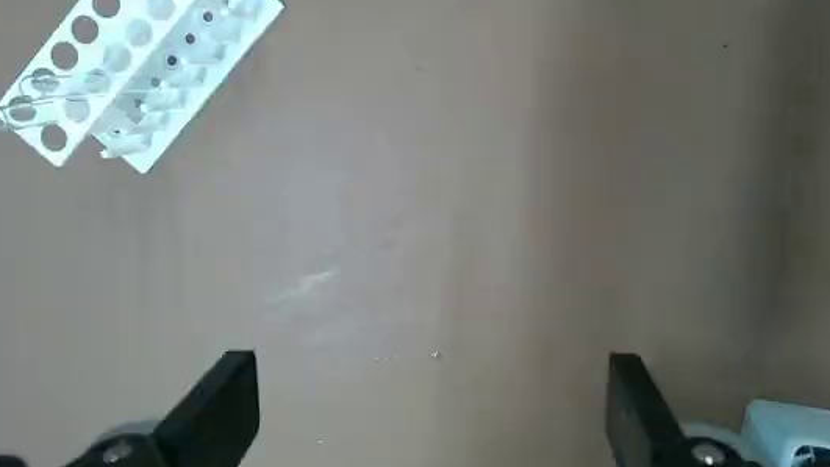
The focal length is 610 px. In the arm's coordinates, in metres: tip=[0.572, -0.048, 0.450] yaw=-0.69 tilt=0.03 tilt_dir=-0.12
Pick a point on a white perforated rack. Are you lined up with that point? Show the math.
White perforated rack: pixel (172, 13)
Where the gripper would land: (457, 167)
Error right in the picture ≈ -0.226 m
Error up in the picture ≈ 0.139 m
Picture right, in the arm's axes = (cos(yaw), sin(yaw)) = (cos(-0.69), sin(-0.69)) = (0.771, -0.637)
Picture up, in the arm's axes = (-sin(yaw), cos(yaw)) = (0.637, 0.771)
Move = error right * picture right + error up * picture up = -0.226 * (0.771, -0.637) + 0.139 * (0.637, 0.771) = (-0.086, 0.251) m
Target = tip + move = (0.572, -0.048) + (-0.086, 0.251) = (0.486, 0.203) m
Length of the move = sqrt((-0.086)^2 + 0.251^2) = 0.265 m
Lined up (within 0.02 m)? 0.265 >= 0.02, so no
